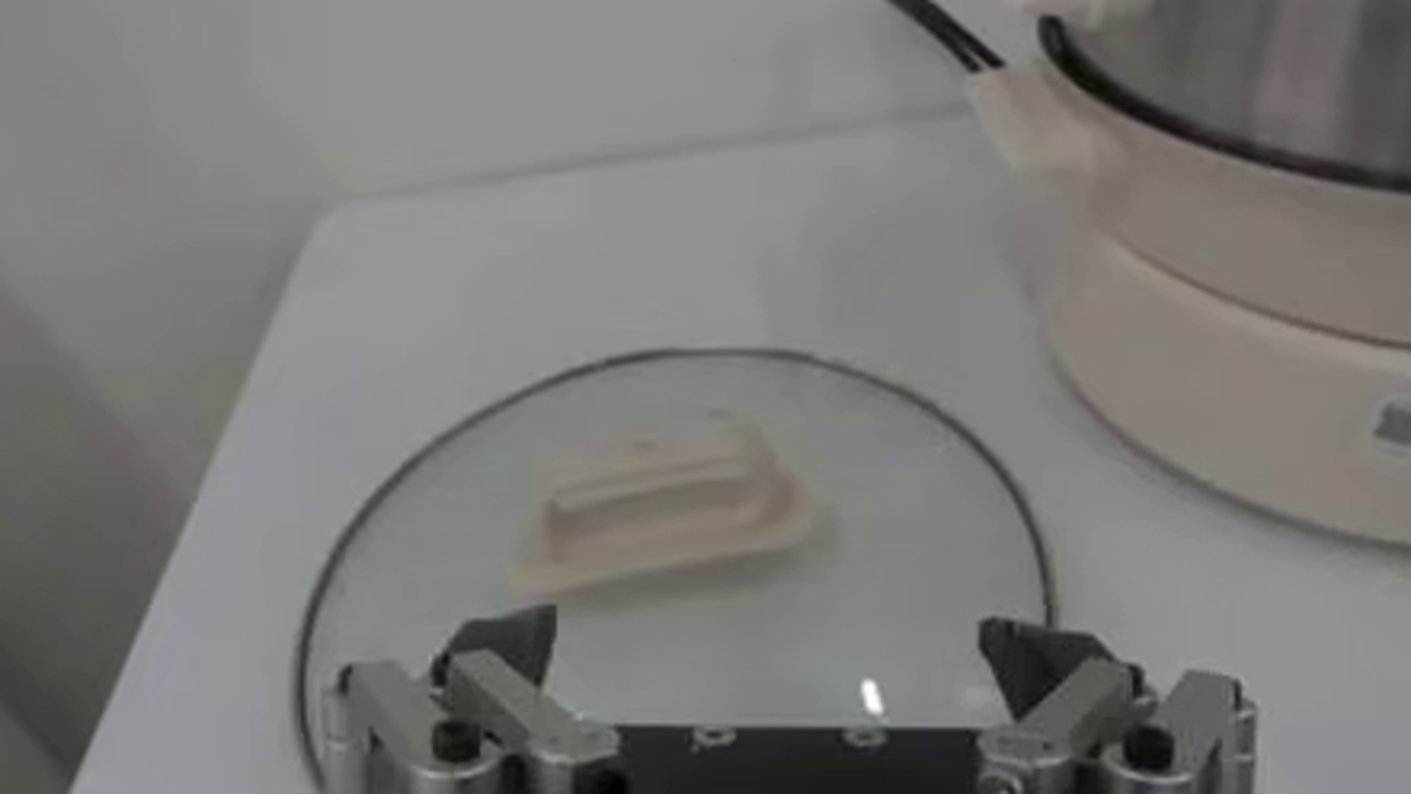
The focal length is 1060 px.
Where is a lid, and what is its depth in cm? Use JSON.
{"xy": [769, 533], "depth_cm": 37.5}
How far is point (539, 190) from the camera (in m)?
0.662
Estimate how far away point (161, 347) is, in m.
0.713
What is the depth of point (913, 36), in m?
0.657
